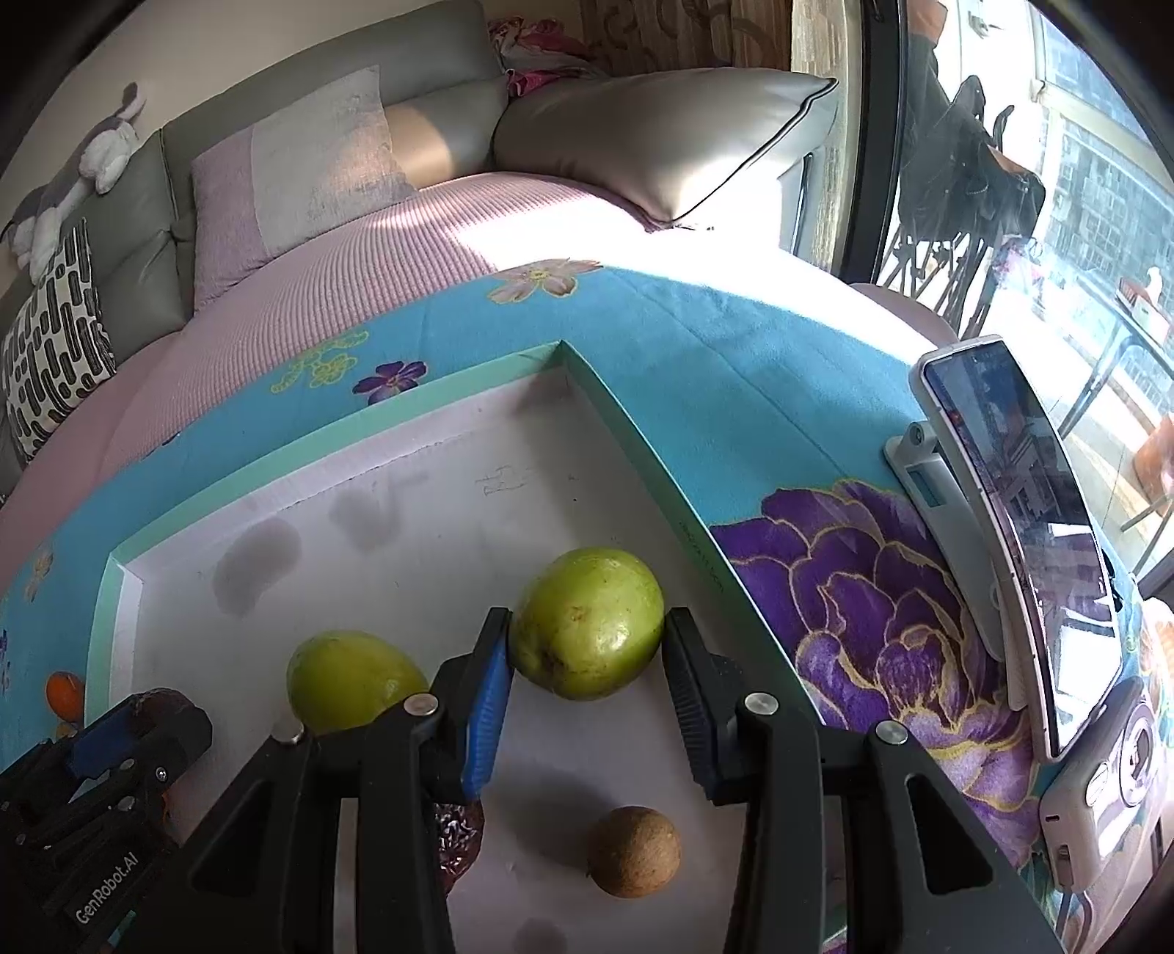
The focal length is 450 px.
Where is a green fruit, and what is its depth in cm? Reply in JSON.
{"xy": [585, 634], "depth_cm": 9.9}
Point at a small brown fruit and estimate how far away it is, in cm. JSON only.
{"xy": [633, 846], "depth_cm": 8.2}
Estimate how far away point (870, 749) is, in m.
0.06
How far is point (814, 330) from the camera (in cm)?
22.3
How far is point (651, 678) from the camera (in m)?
0.13
